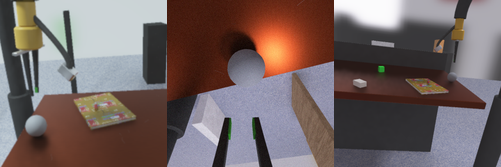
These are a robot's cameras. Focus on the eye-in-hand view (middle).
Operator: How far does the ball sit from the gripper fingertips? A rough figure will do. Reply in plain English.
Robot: Around 68 millimetres, I'd say.
